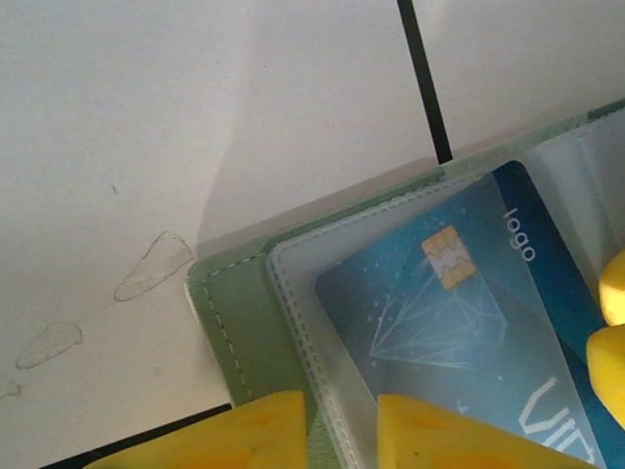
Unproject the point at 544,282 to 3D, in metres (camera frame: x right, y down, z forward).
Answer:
(0.050, 0.010, 0.109)

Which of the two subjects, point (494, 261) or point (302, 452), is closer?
point (302, 452)

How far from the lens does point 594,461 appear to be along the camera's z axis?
108mm

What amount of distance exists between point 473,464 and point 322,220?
0.051 metres

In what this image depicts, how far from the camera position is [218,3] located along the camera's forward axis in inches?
4.00

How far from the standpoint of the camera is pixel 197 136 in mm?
98

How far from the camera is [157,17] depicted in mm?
98

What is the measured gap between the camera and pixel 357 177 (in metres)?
0.107

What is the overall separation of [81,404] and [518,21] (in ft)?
0.413

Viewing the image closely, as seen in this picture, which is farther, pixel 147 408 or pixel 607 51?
pixel 607 51

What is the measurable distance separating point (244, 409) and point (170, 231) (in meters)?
0.034

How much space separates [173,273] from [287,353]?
0.025m

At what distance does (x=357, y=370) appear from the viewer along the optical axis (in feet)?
0.319

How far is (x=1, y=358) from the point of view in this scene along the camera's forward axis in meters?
0.085

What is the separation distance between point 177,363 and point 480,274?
2.42 inches

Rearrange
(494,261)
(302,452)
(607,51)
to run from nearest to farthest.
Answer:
(302,452)
(494,261)
(607,51)

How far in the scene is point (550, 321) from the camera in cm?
10.8

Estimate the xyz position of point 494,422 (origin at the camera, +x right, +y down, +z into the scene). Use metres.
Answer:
(0.037, 0.038, 0.102)

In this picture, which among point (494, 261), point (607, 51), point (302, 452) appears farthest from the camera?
point (607, 51)

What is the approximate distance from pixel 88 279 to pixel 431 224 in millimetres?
65

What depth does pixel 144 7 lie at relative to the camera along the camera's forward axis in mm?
97

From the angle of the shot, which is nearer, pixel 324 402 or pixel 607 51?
pixel 324 402

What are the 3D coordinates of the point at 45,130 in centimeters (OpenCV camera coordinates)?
(-4.6, -1.8, 9.0)
